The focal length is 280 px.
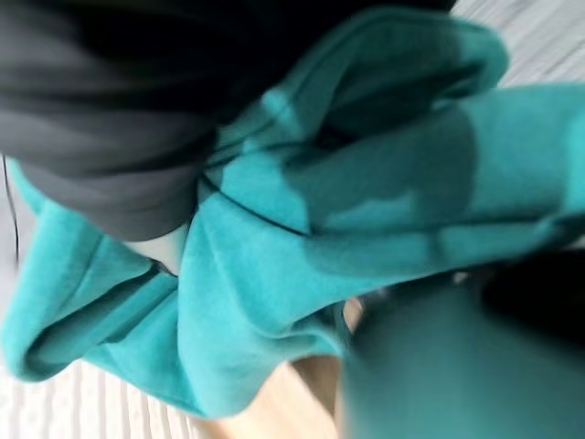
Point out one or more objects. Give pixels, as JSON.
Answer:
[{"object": "teal cloth", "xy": [320, 230]}]

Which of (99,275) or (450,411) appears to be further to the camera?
(99,275)

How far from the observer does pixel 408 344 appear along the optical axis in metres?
0.08

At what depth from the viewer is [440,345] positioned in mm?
70

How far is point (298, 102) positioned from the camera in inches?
2.63

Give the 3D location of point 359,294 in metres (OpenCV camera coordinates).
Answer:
(0.019, 0.017, 0.072)

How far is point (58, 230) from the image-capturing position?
3.02 inches

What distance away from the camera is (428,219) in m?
0.07

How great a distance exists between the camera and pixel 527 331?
2.47 inches

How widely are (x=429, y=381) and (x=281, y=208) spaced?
57mm

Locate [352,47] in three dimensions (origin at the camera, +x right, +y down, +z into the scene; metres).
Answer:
(0.016, -0.043, 0.065)

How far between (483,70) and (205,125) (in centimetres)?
8.0

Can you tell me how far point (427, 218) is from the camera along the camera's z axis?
68 mm

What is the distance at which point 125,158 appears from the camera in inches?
2.45

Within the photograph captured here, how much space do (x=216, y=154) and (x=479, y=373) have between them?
0.270ft

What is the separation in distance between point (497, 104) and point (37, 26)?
0.09 meters
